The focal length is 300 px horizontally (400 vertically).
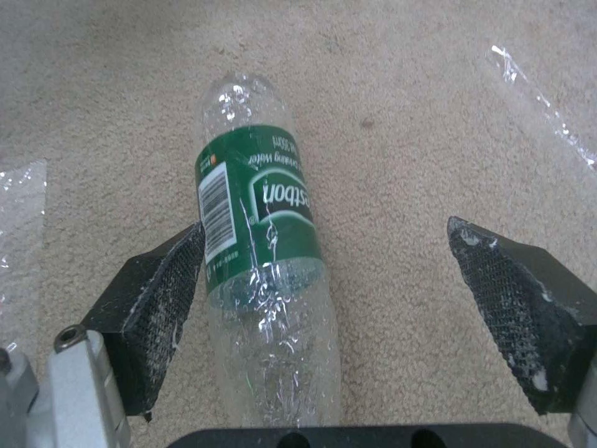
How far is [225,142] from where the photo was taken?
0.152m

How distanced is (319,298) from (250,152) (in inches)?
2.46

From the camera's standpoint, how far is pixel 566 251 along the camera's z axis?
8.25 inches

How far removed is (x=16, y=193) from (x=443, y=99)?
34.0cm

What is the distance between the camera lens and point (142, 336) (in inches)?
3.14

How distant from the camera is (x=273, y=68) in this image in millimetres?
278

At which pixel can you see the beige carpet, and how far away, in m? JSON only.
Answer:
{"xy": [398, 156], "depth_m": 0.240}

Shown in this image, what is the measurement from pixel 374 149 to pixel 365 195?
0.120 feet

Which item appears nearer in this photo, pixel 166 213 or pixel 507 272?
pixel 507 272

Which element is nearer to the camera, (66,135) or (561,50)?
(66,135)

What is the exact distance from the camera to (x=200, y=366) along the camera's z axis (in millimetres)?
170

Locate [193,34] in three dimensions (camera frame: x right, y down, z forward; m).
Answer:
(-0.103, -0.140, 0.295)

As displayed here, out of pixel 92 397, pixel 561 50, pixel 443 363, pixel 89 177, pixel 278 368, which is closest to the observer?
pixel 92 397

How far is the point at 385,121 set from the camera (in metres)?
0.256

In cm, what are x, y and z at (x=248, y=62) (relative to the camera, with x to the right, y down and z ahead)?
(-4.7, -11.4, 28.1)

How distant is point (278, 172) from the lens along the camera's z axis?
147 millimetres

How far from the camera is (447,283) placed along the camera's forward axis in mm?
196

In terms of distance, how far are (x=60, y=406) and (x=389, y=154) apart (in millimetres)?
228
